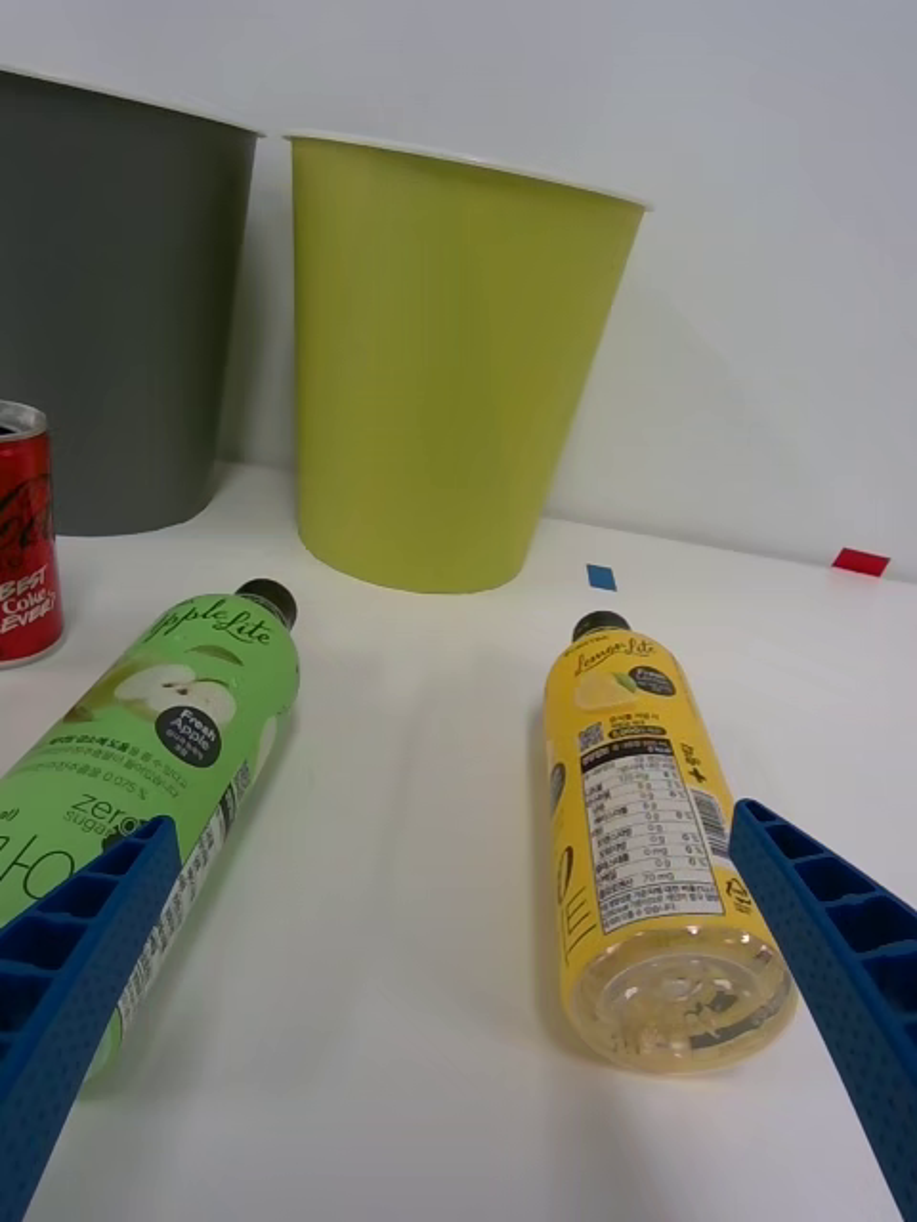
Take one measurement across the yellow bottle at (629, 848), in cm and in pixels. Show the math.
True size ≈ 16.2 cm
Edges: (564, 650), (703, 1072)
Size in the image = √((703 - 564)² + (1072 - 650)²) = 444 px
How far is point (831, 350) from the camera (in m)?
0.542
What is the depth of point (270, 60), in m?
0.464
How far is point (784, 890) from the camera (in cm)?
12.1
